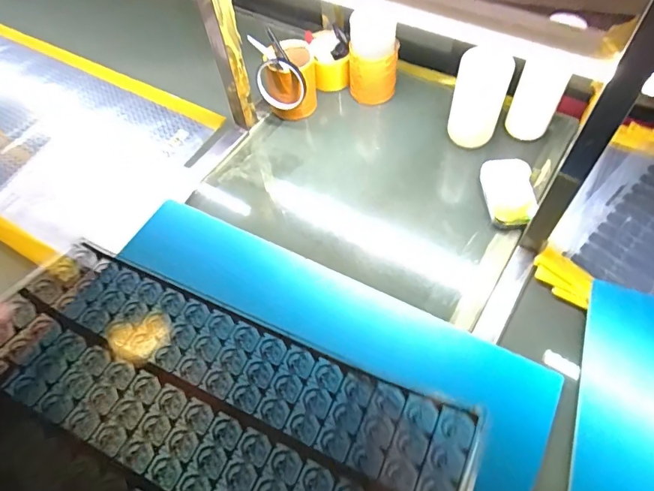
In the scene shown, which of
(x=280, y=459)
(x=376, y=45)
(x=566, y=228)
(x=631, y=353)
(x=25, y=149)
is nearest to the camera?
(x=280, y=459)

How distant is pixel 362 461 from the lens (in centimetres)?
48.7

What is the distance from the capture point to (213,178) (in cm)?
71.4

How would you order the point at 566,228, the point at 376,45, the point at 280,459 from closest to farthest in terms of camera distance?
the point at 280,459, the point at 566,228, the point at 376,45

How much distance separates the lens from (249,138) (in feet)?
2.461

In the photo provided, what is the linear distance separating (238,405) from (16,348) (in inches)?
10.90

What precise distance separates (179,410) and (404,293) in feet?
1.017

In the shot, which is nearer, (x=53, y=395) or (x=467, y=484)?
(x=467, y=484)

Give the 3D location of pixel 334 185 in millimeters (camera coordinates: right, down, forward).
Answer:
(11, -96, 725)

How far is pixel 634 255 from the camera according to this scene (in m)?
0.603

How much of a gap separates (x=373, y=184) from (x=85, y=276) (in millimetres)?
439

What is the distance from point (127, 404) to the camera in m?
0.531

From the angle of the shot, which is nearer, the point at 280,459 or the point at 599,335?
the point at 280,459

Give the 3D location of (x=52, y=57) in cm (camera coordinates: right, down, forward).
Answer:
(-51.0, -34.9, 83.7)

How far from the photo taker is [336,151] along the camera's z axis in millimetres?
749

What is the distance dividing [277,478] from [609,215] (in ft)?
1.838

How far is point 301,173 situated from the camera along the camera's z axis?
0.732 metres

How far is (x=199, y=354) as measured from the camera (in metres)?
0.560

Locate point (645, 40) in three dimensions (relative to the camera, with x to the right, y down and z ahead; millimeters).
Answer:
(260, -167, 368)

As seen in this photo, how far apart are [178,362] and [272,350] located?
11.6 centimetres

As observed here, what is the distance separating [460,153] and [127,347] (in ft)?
1.858

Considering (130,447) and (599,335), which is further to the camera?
(599,335)

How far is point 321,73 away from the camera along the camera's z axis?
2.542 feet
